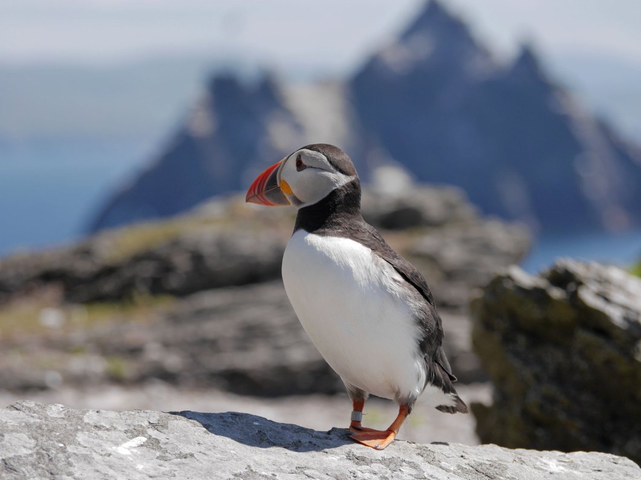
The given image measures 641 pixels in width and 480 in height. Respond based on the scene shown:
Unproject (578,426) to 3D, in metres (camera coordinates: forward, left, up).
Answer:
(7.25, -2.84, -2.06)

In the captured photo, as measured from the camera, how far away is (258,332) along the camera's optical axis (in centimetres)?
1537

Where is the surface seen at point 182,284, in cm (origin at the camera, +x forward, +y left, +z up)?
(1762, 373, -121)

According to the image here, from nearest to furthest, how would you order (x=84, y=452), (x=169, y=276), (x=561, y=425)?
(x=84, y=452) → (x=561, y=425) → (x=169, y=276)

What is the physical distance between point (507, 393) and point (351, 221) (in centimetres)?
419

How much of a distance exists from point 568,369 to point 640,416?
2.84 ft

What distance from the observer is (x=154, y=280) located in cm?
1783

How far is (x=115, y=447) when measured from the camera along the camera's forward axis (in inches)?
157

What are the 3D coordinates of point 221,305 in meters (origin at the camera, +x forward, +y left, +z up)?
(16.32, 2.48, -1.65)

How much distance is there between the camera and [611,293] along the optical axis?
23.8 ft

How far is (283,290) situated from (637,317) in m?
10.3

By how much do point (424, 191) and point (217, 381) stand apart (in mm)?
10357

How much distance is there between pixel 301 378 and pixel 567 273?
8.37m

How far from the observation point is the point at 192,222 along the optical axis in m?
21.8

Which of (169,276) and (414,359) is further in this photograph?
(169,276)

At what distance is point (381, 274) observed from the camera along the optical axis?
492 cm

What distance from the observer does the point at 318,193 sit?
5.13 m

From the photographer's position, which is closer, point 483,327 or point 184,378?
point 483,327

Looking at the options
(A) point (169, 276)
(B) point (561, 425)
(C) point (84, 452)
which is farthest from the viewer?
(A) point (169, 276)

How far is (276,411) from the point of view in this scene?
14.0 metres

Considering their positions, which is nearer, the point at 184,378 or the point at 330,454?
the point at 330,454

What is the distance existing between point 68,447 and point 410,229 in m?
16.6

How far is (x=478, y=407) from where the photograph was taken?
8.94 metres
